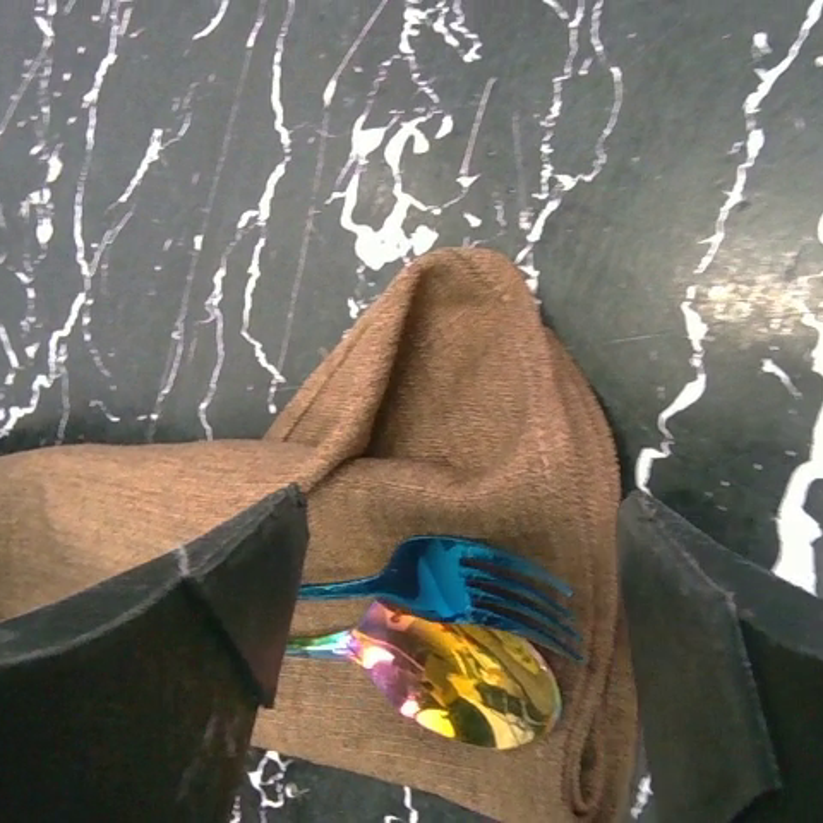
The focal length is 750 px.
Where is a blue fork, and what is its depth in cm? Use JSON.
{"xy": [450, 578], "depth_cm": 17.8}
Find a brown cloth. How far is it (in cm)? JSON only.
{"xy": [441, 432], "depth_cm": 19.7}
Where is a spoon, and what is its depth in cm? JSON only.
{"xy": [460, 676], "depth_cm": 17.6}
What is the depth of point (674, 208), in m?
0.180
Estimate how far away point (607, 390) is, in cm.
18.9
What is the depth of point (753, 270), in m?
0.175
